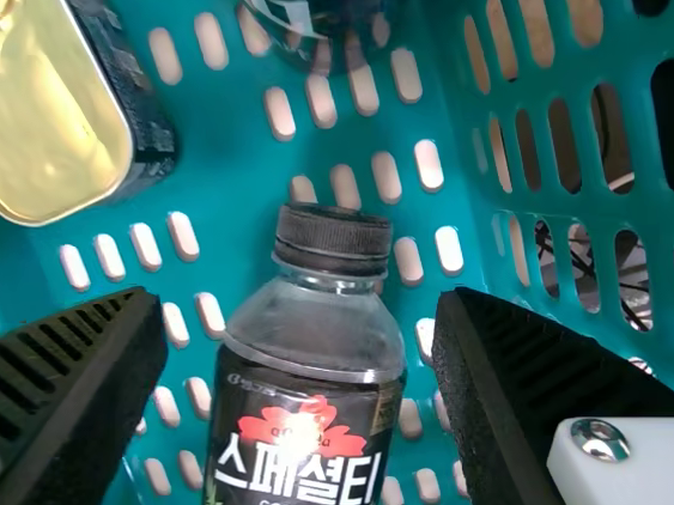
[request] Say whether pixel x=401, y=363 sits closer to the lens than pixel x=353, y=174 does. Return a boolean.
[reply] true
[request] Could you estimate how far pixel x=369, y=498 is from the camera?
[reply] I'd say 0.154 metres.
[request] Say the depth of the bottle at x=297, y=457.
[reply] Somewhere near 0.144 metres.
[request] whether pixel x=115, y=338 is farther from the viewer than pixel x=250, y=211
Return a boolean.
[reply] false
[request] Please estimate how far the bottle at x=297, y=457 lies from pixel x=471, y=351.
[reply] Estimated: 0.077 metres.
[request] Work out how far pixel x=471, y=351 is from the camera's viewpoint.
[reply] Around 0.095 metres.
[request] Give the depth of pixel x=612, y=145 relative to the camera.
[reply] 0.109 metres, roughly.
